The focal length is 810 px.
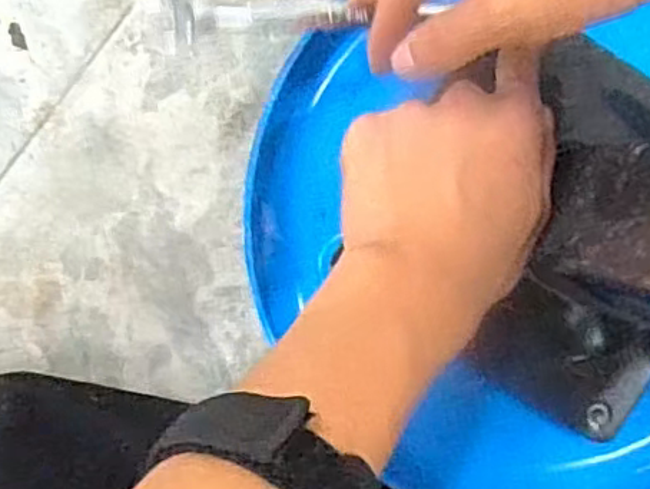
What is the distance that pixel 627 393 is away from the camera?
1.337 ft

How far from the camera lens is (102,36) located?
1.314 ft

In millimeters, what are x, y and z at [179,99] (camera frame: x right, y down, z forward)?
(-74, -73, 406)

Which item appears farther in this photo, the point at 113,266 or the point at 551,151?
the point at 113,266

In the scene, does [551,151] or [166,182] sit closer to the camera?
[551,151]

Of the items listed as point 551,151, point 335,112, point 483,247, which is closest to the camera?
point 483,247

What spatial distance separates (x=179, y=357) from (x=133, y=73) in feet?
0.478

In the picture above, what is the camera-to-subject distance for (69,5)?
0.397 metres

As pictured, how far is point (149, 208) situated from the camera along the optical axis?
0.407 meters

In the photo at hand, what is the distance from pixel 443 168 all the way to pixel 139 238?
16.7cm

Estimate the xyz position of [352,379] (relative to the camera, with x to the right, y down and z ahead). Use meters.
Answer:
(0.008, 0.040, 0.247)

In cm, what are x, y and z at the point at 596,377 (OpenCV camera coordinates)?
(13.1, 6.4, 40.7)

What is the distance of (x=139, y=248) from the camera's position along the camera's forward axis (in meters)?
0.407

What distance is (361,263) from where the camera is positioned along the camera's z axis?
29.7cm

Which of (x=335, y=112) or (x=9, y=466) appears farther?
(x=335, y=112)

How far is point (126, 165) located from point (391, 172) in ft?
0.492

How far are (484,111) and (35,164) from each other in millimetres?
224

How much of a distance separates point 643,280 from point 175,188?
236 millimetres

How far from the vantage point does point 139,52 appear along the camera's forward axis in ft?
1.320

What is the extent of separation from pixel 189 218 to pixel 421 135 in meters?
0.139

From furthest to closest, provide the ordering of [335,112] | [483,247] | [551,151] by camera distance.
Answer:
[335,112], [551,151], [483,247]

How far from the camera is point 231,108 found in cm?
40.7

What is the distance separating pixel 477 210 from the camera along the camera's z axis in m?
0.307
